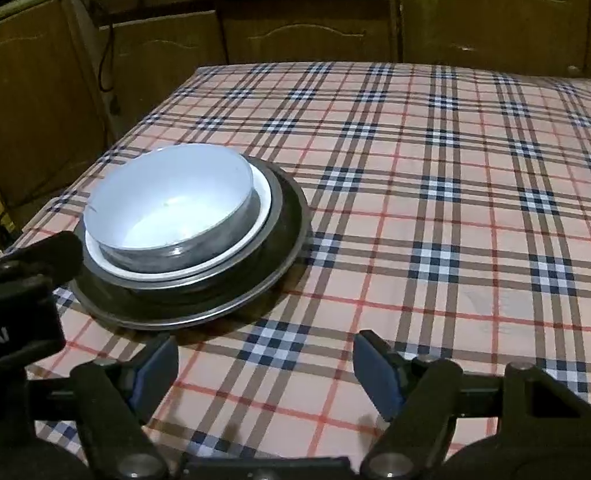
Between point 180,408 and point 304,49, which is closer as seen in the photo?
point 180,408

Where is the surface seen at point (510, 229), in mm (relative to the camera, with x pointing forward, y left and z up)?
(355, -195, 10)

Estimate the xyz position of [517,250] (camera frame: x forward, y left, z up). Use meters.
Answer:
(0.336, -0.191, -0.009)

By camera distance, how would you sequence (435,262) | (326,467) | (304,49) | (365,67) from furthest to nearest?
(304,49), (365,67), (435,262), (326,467)

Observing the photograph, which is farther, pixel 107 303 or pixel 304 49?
pixel 304 49

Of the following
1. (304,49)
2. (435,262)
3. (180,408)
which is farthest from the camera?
(304,49)

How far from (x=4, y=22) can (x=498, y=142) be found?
108.4 centimetres

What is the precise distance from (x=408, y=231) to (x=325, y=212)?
80 mm

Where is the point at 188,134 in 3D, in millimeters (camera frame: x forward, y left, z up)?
(536, 137, 137)

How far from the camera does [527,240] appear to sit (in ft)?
1.127

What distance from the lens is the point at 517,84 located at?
563 mm

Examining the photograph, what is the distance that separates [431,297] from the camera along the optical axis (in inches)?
12.31

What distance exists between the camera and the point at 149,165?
1.130 ft

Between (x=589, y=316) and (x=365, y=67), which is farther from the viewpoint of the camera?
(x=365, y=67)

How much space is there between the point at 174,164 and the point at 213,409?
199 millimetres

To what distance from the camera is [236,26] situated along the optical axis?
0.863 metres

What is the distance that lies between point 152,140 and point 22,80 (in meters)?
0.681

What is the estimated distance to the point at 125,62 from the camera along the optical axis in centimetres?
98.3

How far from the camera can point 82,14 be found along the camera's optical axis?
2.907ft

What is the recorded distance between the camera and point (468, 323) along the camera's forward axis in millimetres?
289

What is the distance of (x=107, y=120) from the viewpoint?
1.082m

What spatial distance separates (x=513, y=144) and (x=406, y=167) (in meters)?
0.145

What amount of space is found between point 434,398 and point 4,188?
128.4 centimetres
